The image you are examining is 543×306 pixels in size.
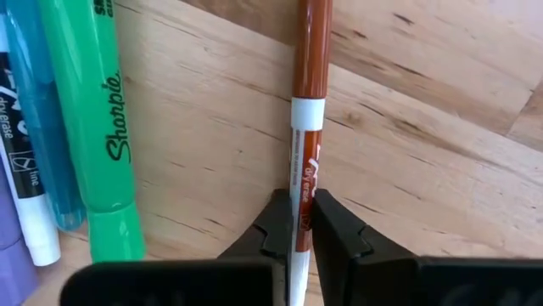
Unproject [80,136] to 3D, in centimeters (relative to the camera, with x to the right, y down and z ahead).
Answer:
(-5.8, -0.5, 8.1)

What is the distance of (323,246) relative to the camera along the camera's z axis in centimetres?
7.9

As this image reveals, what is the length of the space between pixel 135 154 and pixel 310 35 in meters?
0.07

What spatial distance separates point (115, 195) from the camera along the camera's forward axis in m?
0.09

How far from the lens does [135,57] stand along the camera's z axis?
0.09 metres

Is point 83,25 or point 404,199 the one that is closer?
point 83,25

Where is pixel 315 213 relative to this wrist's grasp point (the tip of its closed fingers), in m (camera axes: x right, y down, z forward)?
(0.002, 0.001, -0.020)

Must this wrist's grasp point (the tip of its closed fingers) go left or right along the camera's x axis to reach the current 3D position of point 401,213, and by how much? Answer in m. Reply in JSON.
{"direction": "right", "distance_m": 0.035}

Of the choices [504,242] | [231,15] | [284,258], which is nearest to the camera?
[284,258]

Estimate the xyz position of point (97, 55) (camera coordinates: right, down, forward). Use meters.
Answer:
(-0.051, -0.028, 0.077)

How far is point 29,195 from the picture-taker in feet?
0.30

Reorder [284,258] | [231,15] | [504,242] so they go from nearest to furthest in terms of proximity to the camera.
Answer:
[284,258] → [231,15] → [504,242]

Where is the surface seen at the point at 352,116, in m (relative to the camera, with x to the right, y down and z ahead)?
(0.024, -0.012, 0.088)

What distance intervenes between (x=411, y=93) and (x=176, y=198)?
0.286 feet

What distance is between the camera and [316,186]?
0.304ft

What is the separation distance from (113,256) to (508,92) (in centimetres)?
14.0

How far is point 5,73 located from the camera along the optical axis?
80 millimetres

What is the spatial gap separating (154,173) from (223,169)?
25 millimetres

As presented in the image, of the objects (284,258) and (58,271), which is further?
(58,271)

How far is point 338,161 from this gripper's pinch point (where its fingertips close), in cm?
2.5

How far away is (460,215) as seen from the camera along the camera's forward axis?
0.327 feet

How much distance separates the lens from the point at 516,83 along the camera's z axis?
0.09m

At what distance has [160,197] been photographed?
0.10m

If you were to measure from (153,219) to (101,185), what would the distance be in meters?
0.02

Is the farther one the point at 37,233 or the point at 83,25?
the point at 37,233

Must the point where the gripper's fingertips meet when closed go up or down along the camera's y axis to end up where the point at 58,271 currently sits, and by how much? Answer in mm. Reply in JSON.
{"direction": "down", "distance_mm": 29}

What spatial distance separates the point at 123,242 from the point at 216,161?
4.2 cm
